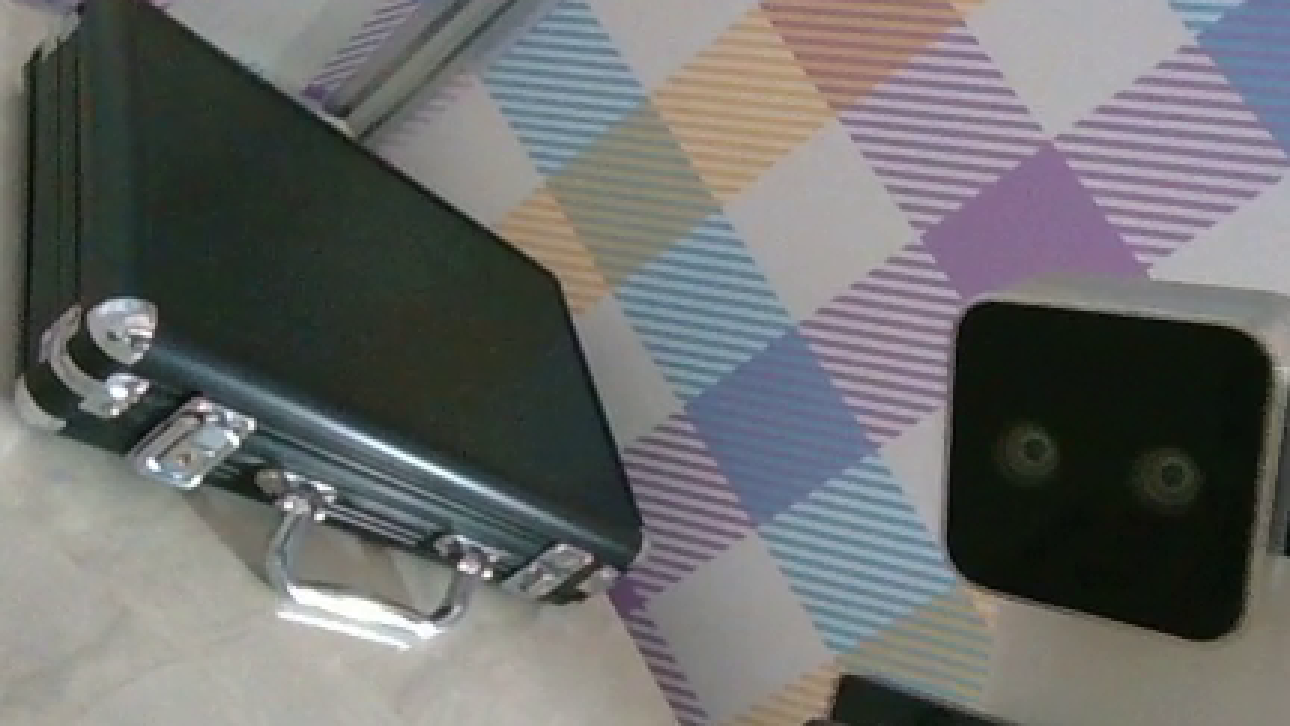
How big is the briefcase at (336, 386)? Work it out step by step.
Real size ≈ 30.9 cm
Endpoints: (28, 172), (614, 579)
Apparent size = √((614 − 28)² + (579 − 172)²) = 713 px
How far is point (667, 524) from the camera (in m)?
0.725
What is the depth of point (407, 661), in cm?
49.1
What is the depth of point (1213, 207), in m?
0.611
